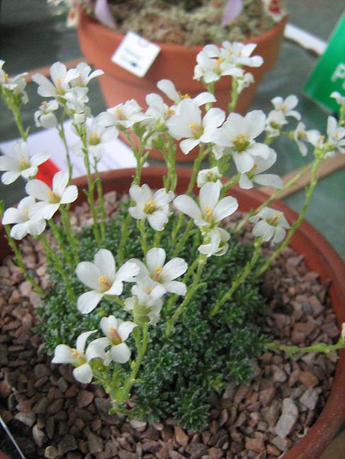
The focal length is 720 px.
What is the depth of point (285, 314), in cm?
44.3
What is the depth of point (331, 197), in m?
0.571
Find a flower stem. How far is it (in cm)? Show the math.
Position in the image: (299, 217)
Edge pixels: (257, 276), (324, 153)
Span in pixels = √((324 - 257)² + (276 - 153)²) = 140 px
True span ≈ 7.7 cm
Distance = focal length × true span / span in pixels = 720 × 7.7 / 140 = 39.6 cm
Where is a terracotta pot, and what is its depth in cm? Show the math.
Position in the image: (167, 68)
Edge pixels: (88, 61), (265, 72)
Span in pixels = √((265 - 88)² + (72 - 61)²) = 177 px
True span ≈ 13.0 cm
Distance = focal length × true span / span in pixels = 720 × 13.0 / 177 = 52.9 cm
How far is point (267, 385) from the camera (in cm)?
40.7
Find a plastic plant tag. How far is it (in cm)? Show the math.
Position in the image: (135, 54)
Edge pixels: (114, 52), (157, 55)
Span in pixels = √((157 - 114)² + (55 - 52)²) = 43 px
True span ≈ 3.0 cm
Distance = focal length × true span / span in pixels = 720 × 3.0 / 43 = 50.2 cm
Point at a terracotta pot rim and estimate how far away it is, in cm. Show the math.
Position in the image: (177, 46)
Edge pixels: (81, 19), (275, 35)
Span in pixels = √((275 - 81)² + (35 - 19)²) = 195 px
True span ≈ 14.0 cm
Distance = focal length × true span / span in pixels = 720 × 14.0 / 195 = 51.7 cm
